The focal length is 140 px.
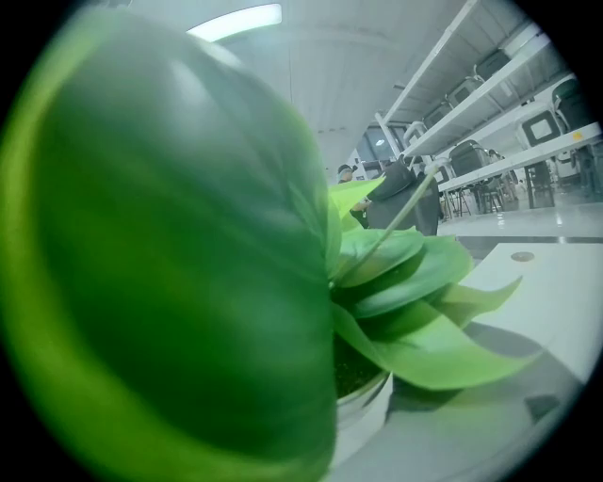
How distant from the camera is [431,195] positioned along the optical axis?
441mm

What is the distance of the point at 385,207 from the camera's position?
699 millimetres

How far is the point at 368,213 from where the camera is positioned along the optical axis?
0.87m

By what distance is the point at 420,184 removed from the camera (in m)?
0.45

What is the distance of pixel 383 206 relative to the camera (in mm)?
716

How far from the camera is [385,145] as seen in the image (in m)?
4.67

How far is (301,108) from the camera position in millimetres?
1751

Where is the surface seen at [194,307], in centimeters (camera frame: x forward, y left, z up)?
(4.5, 4.2, -2.7)

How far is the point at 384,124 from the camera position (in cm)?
109.3

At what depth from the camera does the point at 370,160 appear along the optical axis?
471.7 centimetres

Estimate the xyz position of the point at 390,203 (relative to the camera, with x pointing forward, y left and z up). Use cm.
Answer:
(65.9, -46.7, 18.3)

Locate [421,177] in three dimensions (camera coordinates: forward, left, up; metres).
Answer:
(0.451, -0.495, 0.252)
